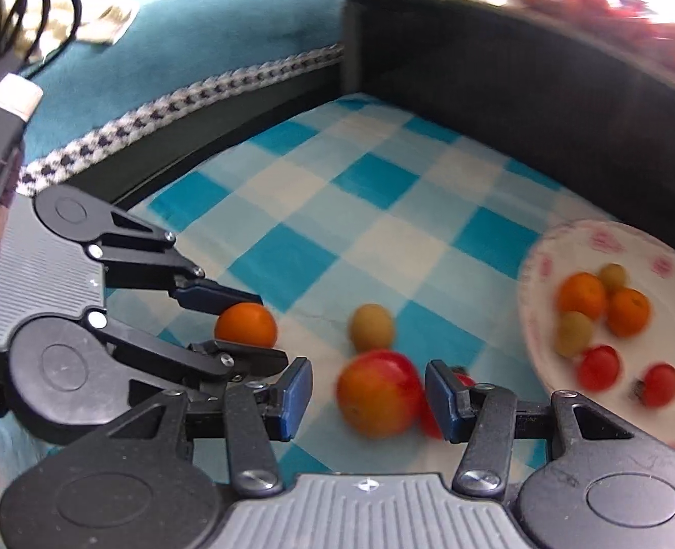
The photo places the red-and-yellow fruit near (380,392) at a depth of 157 mm.
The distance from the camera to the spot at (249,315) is 194 mm.
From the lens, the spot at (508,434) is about 69 mm away.
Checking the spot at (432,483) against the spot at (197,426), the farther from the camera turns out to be the spot at (197,426).
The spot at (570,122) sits 245 mm from the camera.
